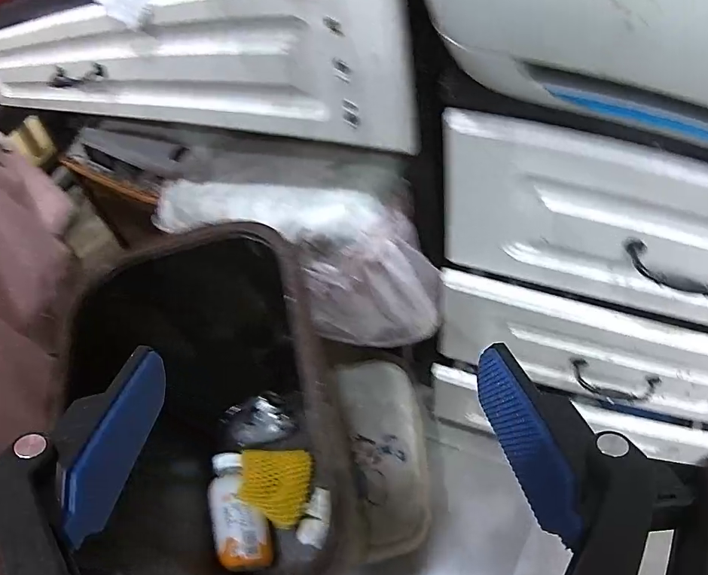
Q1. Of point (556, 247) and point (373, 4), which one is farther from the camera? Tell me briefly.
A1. Ranking point (373, 4) and point (556, 247) by depth, the farther comes out as point (556, 247).

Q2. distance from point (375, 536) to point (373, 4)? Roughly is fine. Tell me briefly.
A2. The vector from point (375, 536) to point (373, 4) has a length of 520mm.

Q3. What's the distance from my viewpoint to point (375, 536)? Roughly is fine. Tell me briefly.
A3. The range from the camera to point (375, 536) is 483mm.

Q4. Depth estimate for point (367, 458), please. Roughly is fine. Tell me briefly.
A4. In this image, the depth of point (367, 458) is roughly 536mm.

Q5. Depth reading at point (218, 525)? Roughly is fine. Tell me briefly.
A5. Point (218, 525) has a depth from the camera of 451mm.

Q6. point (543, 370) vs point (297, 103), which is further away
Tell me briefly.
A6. Of the pair point (543, 370) and point (297, 103), the one farther out is point (543, 370).

